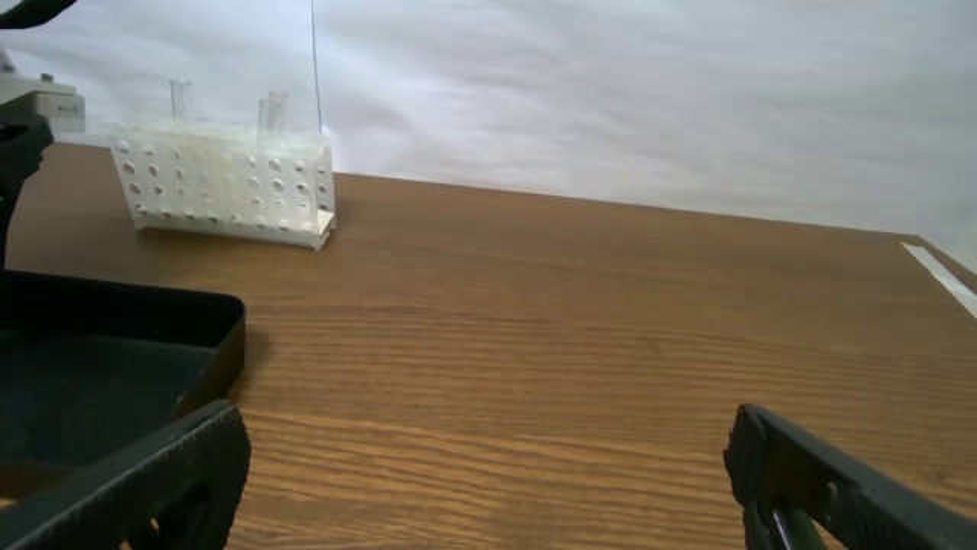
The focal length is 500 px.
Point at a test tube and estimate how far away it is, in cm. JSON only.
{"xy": [177, 84], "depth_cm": 56.5}
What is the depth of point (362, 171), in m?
0.63
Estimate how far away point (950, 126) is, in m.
0.58
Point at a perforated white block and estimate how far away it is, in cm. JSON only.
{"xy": [219, 182], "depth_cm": 44.7}
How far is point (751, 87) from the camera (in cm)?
56.6
